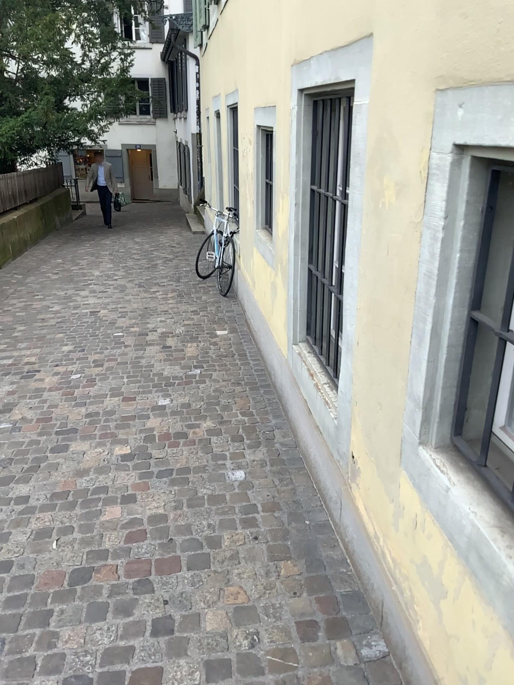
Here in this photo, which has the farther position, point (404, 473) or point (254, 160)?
point (254, 160)

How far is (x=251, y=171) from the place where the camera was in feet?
15.8

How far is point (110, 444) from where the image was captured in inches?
126

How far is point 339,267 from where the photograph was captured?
218 cm

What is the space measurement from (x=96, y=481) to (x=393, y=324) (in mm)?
1825

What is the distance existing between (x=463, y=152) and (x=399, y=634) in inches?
55.6

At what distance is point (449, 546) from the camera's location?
1377 millimetres

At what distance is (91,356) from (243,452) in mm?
2115

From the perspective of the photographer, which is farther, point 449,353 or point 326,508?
point 326,508

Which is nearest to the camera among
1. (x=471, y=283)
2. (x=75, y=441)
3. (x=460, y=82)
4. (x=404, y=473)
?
(x=460, y=82)

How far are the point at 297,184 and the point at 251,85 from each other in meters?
1.98

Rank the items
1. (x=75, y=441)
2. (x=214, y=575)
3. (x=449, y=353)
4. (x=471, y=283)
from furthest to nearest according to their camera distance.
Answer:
(x=75, y=441), (x=214, y=575), (x=449, y=353), (x=471, y=283)

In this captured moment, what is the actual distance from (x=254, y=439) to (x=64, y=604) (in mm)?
1404

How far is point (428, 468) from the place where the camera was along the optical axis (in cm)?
149

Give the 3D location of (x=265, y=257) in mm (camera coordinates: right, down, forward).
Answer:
(70, -596, 4309)

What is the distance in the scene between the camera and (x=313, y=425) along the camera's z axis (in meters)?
2.82

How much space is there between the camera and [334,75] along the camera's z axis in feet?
6.90

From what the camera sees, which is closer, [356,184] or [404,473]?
[404,473]

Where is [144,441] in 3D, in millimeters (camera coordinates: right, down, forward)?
(-634, 607, 3217)

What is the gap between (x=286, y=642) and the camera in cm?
183

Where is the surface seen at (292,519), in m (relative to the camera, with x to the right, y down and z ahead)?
(0.16, 0.81, 2.47)

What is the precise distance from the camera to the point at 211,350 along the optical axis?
4.70 m

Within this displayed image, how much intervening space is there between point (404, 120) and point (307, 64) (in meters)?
1.17
